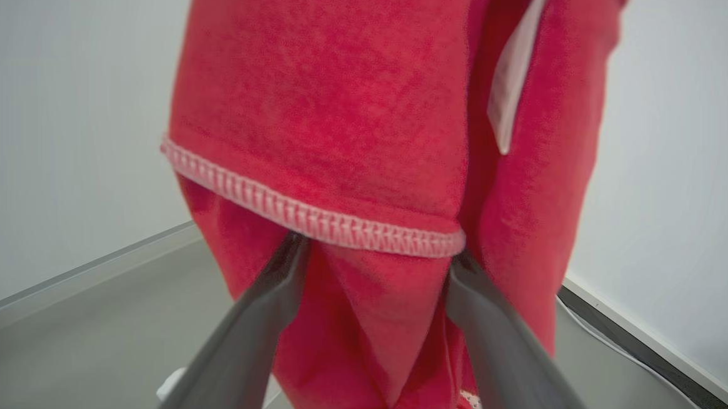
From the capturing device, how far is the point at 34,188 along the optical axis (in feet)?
1.273

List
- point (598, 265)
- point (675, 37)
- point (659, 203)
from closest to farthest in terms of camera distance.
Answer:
1. point (675, 37)
2. point (659, 203)
3. point (598, 265)

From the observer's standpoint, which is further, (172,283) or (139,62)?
(172,283)

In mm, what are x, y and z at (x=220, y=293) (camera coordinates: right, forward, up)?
(-272, 580, -170)

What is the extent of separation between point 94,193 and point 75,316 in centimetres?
21.3

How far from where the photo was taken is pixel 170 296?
1.819 feet

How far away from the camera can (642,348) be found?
0.505 m

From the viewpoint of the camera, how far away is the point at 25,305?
43.0 centimetres

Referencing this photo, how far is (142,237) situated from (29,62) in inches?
12.52

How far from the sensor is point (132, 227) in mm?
524

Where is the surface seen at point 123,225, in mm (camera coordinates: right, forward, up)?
(-409, 511, -36)

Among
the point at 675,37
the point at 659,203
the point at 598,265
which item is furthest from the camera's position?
the point at 598,265

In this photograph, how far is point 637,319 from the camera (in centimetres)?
50.1

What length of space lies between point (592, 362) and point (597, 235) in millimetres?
240

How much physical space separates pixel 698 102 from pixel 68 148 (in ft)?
2.704

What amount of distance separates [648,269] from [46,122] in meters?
0.876

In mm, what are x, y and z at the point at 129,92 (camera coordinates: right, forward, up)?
(-325, 416, 156)

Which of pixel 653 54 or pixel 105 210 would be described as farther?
pixel 105 210

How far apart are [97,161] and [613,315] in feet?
2.850

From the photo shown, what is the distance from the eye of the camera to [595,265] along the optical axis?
535 millimetres

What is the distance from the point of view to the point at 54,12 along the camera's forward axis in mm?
333

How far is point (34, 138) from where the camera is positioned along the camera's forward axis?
1.199 ft

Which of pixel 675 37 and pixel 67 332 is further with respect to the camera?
pixel 67 332
